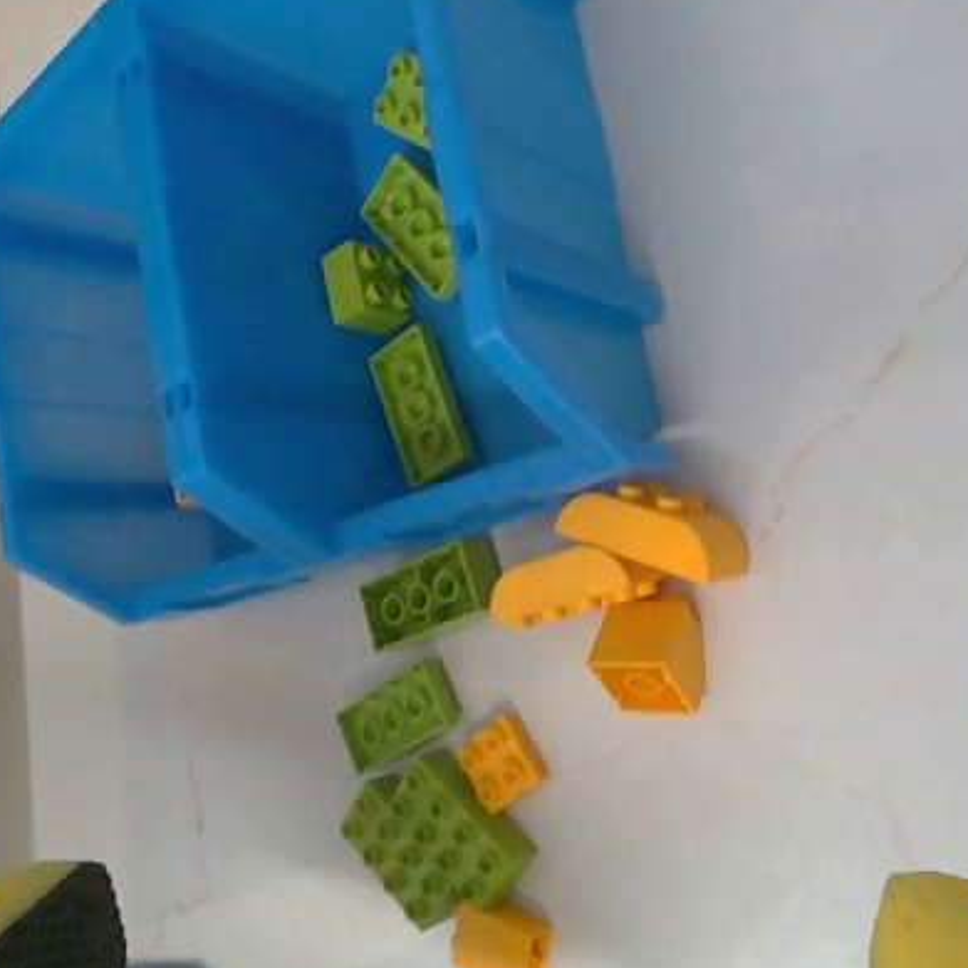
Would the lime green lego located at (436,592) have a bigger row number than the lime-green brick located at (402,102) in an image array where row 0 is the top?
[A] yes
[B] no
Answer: A
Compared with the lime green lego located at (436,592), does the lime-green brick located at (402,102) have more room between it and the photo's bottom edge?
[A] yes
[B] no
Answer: A
